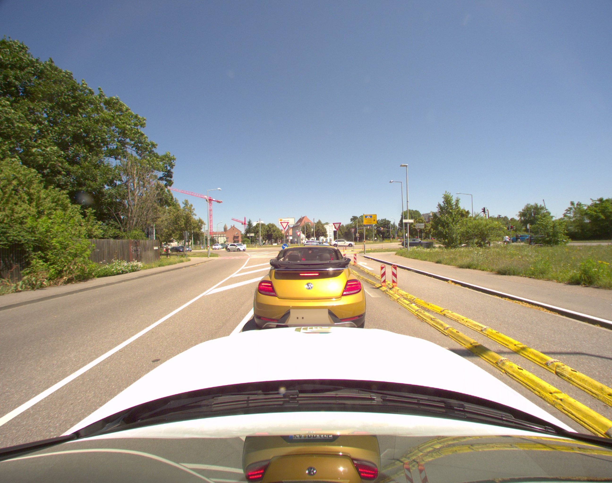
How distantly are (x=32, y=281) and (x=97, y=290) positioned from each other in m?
2.28

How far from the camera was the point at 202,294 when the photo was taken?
279 inches

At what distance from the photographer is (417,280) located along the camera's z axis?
874cm

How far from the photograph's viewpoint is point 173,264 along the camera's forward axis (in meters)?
18.9

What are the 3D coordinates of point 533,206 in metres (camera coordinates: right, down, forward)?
(70.68, -10.49, 72.36)

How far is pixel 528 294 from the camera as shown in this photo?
5.71 meters

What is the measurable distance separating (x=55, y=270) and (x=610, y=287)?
61.3 feet

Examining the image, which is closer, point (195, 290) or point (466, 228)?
point (195, 290)

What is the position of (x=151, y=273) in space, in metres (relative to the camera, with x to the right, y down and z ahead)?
(-9.15, 1.91, 13.23)

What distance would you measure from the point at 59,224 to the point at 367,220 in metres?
23.7

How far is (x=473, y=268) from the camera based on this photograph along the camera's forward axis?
10.3 meters

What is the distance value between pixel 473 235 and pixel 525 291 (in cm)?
1931

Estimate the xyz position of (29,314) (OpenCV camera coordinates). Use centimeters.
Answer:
(-687, 180, 560)

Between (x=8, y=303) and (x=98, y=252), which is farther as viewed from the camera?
(x=98, y=252)

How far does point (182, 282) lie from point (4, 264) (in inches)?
240

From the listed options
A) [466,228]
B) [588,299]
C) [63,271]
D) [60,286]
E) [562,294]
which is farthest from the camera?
[466,228]

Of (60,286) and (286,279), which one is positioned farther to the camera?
(60,286)

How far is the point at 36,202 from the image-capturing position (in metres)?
10.6

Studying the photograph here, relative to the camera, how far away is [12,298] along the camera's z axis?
7394 millimetres

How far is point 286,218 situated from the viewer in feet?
84.1

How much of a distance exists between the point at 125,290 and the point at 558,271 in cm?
1529

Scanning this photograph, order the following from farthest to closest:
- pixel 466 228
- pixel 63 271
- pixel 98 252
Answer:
pixel 466 228 → pixel 98 252 → pixel 63 271

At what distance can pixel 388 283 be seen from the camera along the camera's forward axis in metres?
7.63
